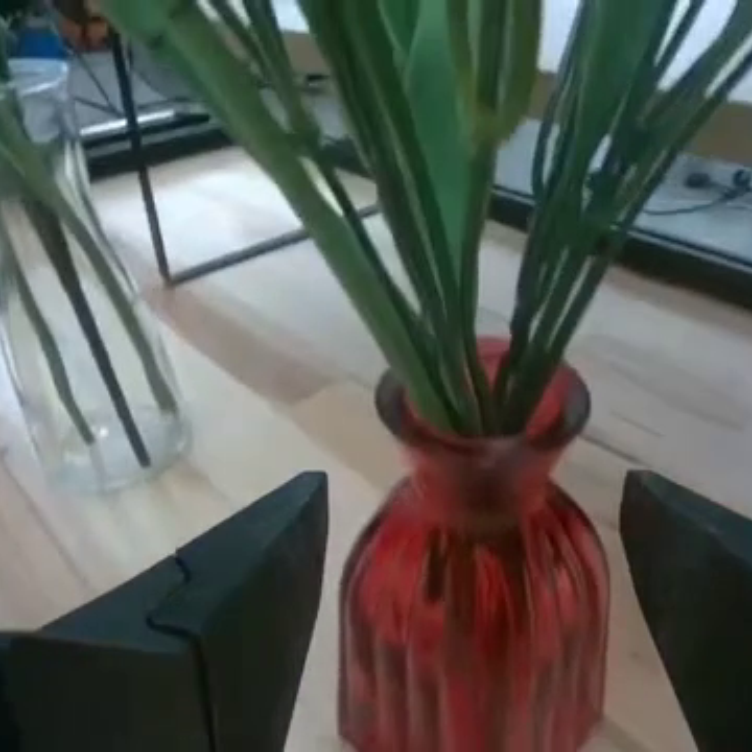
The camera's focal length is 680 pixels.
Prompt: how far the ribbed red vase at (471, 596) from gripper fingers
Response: 1.1 inches away.

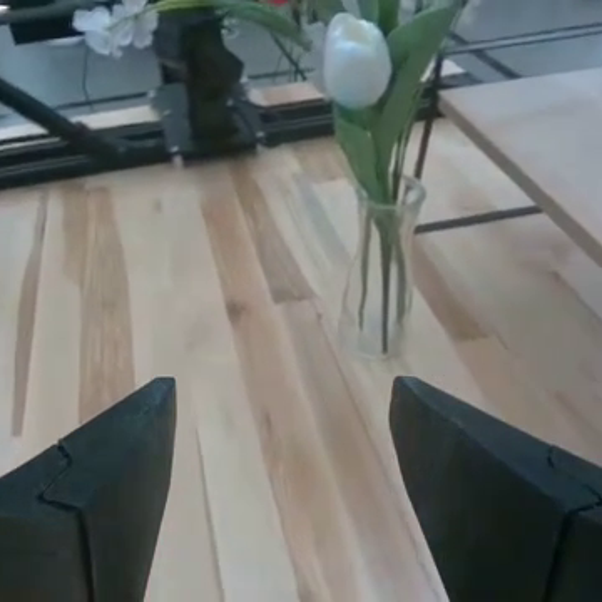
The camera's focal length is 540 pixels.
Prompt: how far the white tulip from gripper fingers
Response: 8.1 inches away.

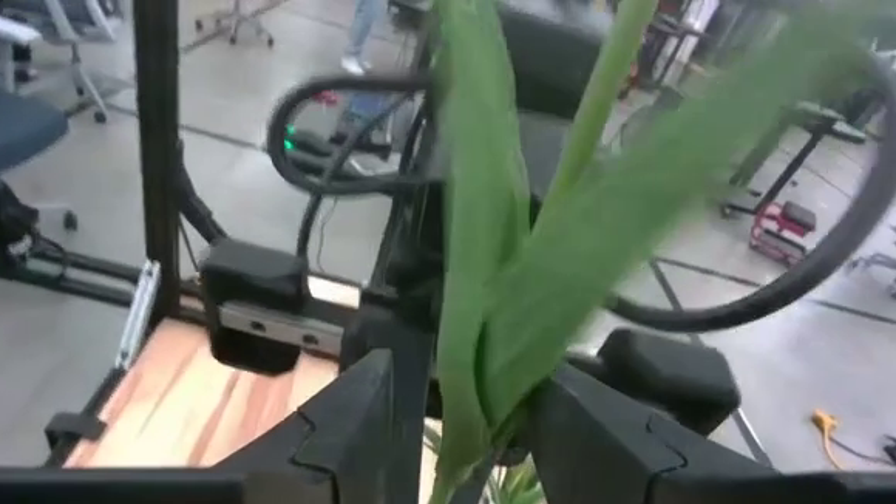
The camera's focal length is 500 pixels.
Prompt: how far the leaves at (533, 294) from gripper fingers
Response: 1.3 inches away.

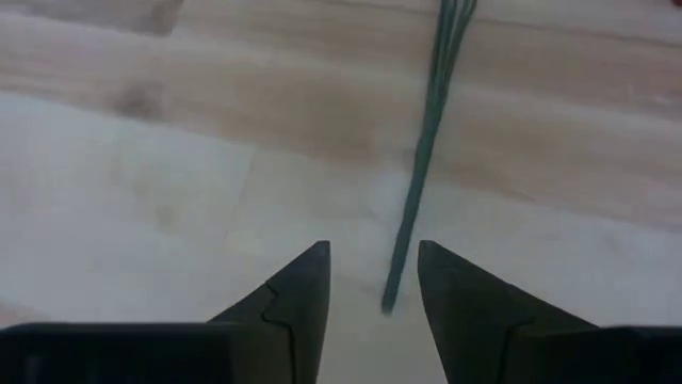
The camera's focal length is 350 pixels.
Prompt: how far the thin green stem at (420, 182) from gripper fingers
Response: 1.5 inches away.

